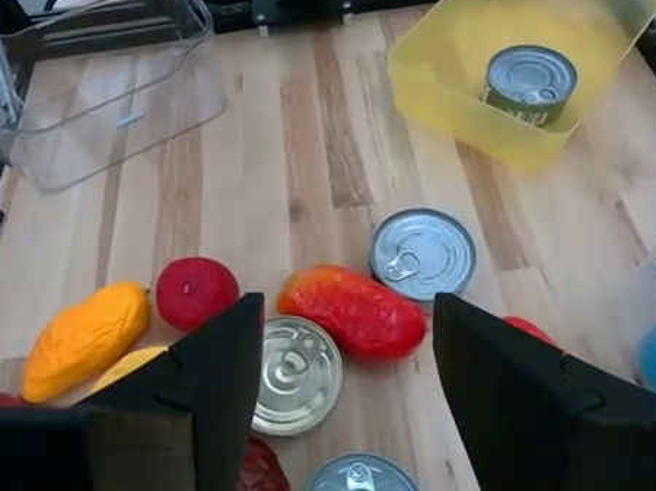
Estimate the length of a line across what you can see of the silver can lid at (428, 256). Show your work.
Actual size: about 8.6 cm
Opposite edges: (373, 238), (473, 271)
Apparent size = sqrt((473 - 373)^2 + (271 - 238)^2) = 105 px
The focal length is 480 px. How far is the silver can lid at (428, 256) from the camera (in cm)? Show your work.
Distance from the camera = focal length * actual size / apparent size = 480 * 8.6 / 105 = 39.3 cm
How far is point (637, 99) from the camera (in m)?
0.491
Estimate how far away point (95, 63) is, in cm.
61.2
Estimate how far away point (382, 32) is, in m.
0.584
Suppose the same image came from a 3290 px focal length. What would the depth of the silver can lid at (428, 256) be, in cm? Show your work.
Distance from the camera = focal length * actual size / apparent size = 3290 * 8.6 / 105 = 269.5 cm
